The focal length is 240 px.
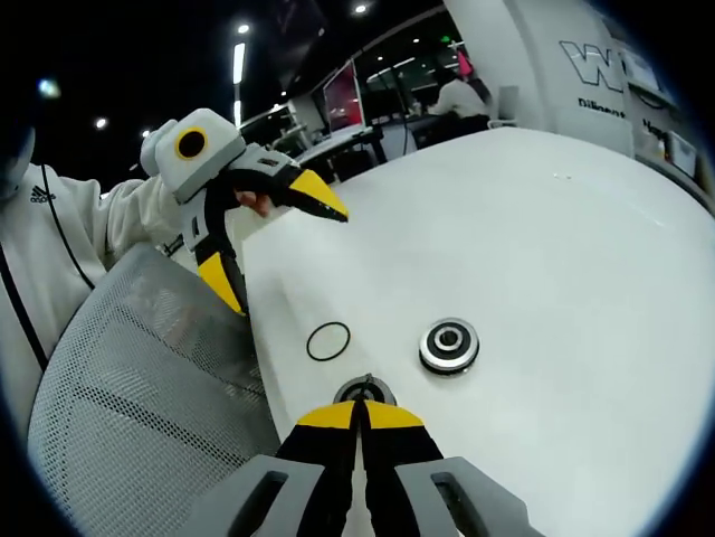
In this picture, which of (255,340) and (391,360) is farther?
(255,340)

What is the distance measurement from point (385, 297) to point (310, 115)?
194.96 inches

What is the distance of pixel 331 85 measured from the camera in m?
0.642

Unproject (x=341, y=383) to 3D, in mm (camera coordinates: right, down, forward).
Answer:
(-16, 80, 175)

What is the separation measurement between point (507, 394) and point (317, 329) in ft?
0.581

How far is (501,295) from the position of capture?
183mm

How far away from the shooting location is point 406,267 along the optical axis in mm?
254

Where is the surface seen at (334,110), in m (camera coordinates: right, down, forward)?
(-0.101, -0.642, 0.710)

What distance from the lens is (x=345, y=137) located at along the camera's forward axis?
609 millimetres

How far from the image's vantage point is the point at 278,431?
0.508 ft

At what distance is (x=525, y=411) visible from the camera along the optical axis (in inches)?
4.27

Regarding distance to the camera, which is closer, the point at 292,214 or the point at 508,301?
the point at 508,301

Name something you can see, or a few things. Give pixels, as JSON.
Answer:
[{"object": "mesh chair", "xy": [146, 382]}]

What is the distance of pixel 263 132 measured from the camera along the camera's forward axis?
3.352 m

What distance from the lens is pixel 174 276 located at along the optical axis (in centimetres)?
23.6

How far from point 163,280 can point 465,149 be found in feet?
2.429

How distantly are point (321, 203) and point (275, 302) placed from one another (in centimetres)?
17.7

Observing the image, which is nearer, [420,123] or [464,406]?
[464,406]
